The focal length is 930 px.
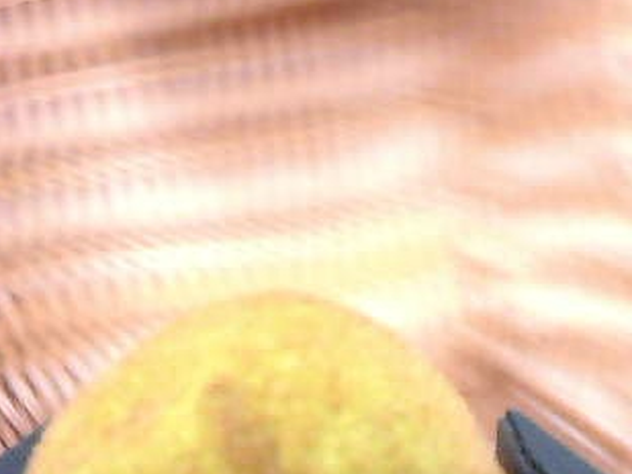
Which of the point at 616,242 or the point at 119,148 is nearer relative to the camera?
the point at 616,242

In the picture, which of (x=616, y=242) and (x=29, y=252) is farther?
(x=29, y=252)

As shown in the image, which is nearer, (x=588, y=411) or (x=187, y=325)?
(x=187, y=325)

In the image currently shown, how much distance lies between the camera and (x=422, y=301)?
23.6 cm

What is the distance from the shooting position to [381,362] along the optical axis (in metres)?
0.093

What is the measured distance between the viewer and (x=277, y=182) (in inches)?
9.03

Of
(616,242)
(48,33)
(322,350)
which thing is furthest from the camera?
(48,33)

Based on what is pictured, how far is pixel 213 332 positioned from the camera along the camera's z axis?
0.304ft

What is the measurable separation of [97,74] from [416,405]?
155 mm

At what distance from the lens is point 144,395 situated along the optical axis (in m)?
0.089

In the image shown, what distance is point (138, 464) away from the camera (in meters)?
0.085

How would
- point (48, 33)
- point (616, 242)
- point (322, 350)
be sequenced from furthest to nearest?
point (48, 33) → point (616, 242) → point (322, 350)

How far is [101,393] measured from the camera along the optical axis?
93mm

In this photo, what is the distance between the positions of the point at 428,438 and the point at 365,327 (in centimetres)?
1.4

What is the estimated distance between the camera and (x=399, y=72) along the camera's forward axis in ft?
0.747

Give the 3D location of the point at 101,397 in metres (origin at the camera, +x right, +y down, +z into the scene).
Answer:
(-0.021, 0.016, 0.092)

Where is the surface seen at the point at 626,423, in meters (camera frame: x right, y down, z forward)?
(0.066, 0.040, 0.200)

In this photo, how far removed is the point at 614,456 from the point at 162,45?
139mm

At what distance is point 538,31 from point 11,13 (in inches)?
4.78

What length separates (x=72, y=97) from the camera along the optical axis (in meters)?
0.222

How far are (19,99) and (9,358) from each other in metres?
0.063

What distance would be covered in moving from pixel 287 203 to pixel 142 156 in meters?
0.037

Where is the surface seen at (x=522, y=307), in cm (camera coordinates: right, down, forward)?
(4.9, 1.7, 22.5)
